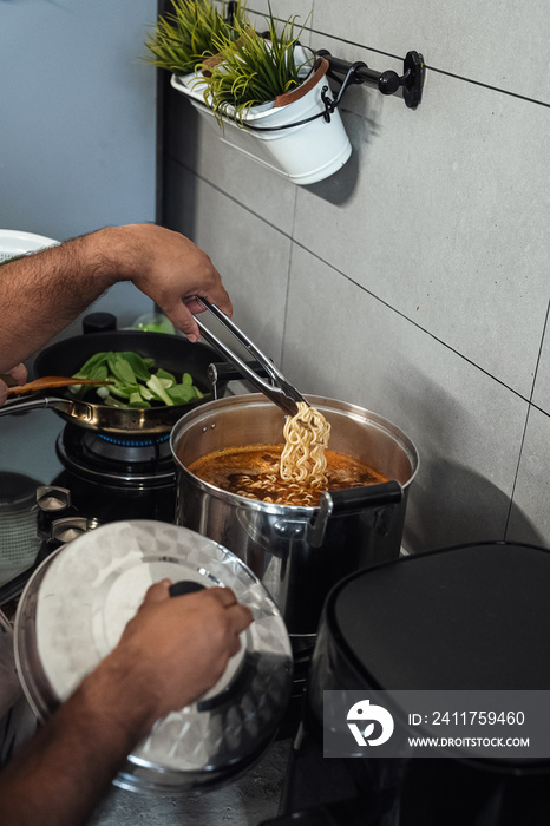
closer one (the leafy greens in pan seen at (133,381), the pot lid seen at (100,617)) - the pot lid
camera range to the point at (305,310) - 1.7 m
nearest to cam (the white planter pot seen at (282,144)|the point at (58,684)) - the point at (58,684)
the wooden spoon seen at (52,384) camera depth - 1.5 m
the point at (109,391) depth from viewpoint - 1.6 m
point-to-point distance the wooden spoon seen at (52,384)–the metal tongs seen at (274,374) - 0.3 m
